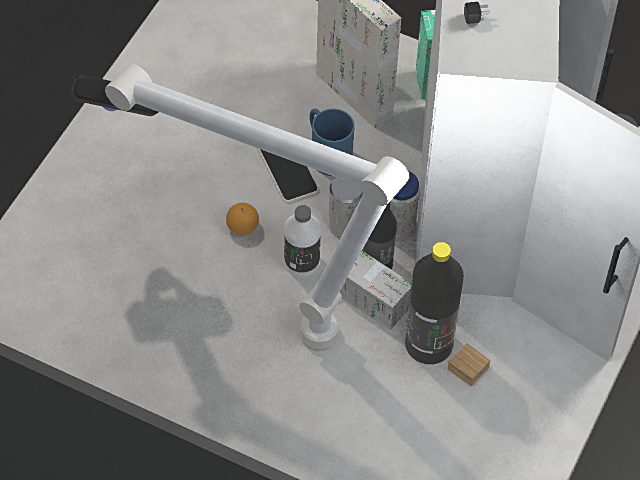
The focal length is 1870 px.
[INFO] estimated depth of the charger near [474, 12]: 3.0 m
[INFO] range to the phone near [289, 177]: 3.6 m
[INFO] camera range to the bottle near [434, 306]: 3.2 m
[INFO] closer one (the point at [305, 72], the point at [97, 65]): the point at [305, 72]
